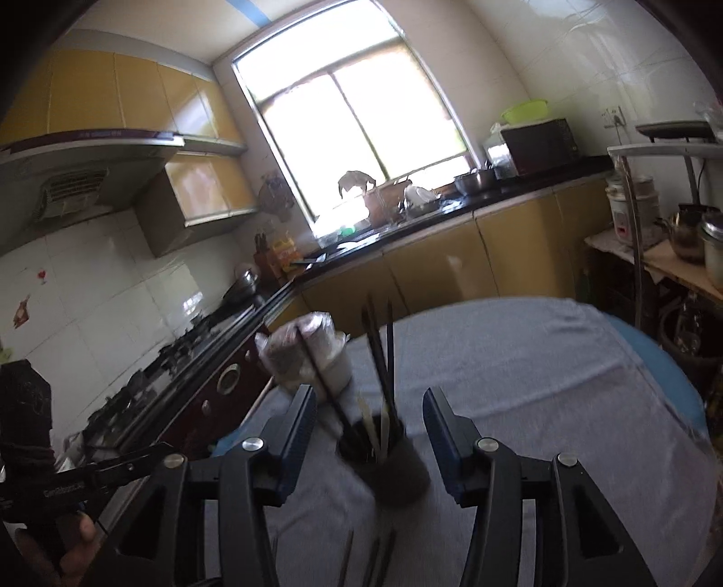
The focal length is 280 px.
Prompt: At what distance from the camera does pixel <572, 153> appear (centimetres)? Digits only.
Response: 94.6

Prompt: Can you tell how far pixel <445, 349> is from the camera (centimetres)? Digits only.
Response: 54.0

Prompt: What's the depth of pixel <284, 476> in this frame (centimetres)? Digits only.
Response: 7.1

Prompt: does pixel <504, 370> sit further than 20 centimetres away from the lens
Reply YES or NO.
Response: YES.

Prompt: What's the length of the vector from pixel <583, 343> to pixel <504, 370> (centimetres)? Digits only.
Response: 14.7

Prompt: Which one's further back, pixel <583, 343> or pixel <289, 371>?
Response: pixel <289, 371>

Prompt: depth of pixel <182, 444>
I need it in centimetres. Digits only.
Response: 48.3

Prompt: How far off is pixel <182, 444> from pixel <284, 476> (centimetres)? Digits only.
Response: 61.7

